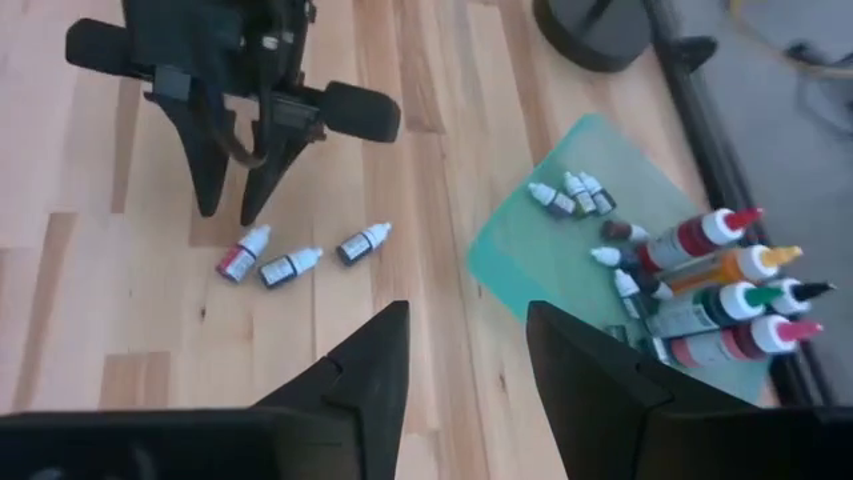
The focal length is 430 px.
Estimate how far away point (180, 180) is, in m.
0.331
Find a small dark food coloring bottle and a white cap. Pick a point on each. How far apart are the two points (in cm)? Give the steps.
Small dark food coloring bottle: at (365, 242), depth ≈ 34.0 cm
White cap: at (739, 308), depth ≈ 32.9 cm
Difference across the image ≈ 29.2 cm
Depth difference = 34.0 − 32.9 = 1.1 cm
Total distance = √(difference across the image² + depth difference²) = √(29.2² + 1.1²) = 29.2 cm
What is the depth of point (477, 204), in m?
0.404
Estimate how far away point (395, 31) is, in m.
0.448
